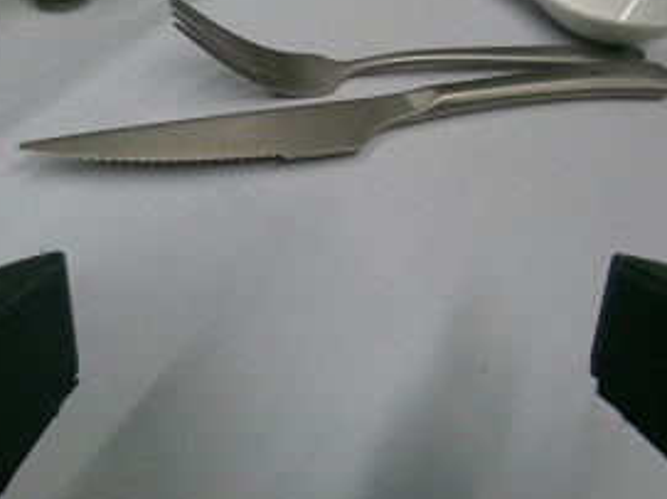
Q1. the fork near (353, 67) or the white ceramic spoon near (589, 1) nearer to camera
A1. fork

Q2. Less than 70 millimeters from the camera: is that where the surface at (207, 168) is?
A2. No.

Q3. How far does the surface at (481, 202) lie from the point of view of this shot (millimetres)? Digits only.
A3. 167

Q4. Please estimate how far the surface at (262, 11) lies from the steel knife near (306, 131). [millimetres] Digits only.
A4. 74

